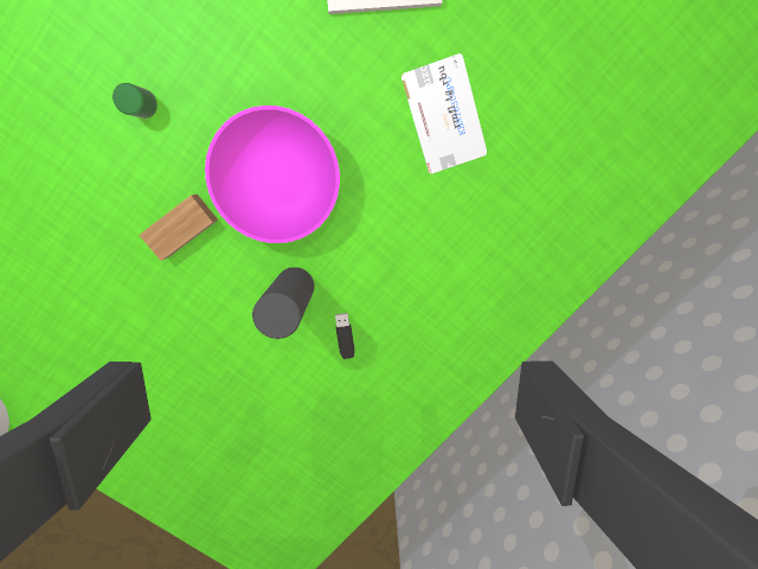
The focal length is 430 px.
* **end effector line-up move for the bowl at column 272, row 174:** left by 7.5 cm / up by 4.0 cm
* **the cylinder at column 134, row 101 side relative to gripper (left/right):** left
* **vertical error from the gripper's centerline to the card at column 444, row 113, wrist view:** up by 9.1 cm
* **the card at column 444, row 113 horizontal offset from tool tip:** right by 7.5 cm
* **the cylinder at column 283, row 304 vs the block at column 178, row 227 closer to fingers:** the cylinder
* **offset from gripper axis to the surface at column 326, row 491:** left by 4.0 cm / down by 29.5 cm
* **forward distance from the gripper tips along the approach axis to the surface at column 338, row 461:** 27.5 cm
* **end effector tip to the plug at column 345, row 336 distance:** 29.6 cm
